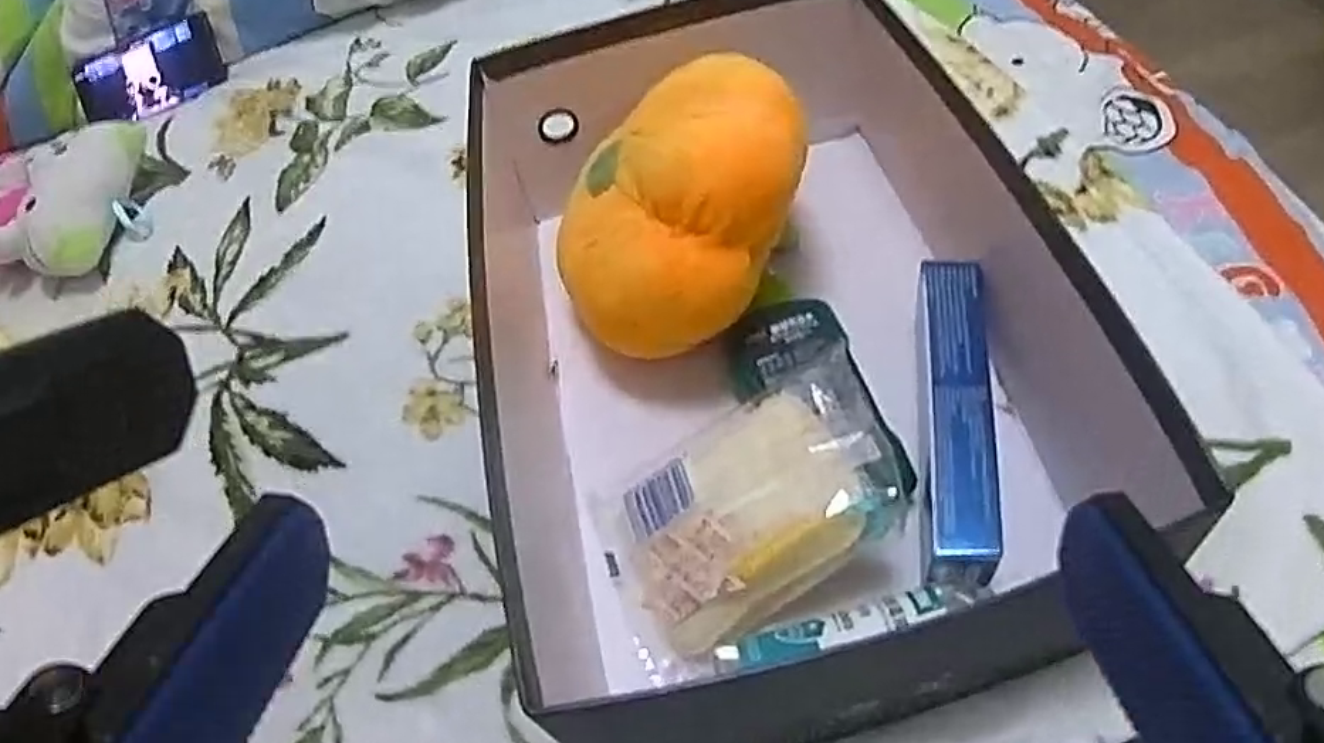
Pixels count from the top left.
Treated as a south-up map, would the orange plush lie to the south of the phone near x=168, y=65?
Answer: no
Going straight to the phone from the orange plush, does the wrist move toward the image's left or right side?
Answer: left
If the orange plush and the phone traded places, would the phone then be on the right or left of the orange plush in the photo?
Answer: right
Suppose a depth-based mist overlay is applied to the picture. Which of the phone or the orange plush would be hidden less by the mist?
Answer: the orange plush
Considering only the orange plush and the phone, is the orange plush in the foreground or the background?
Answer: the foreground
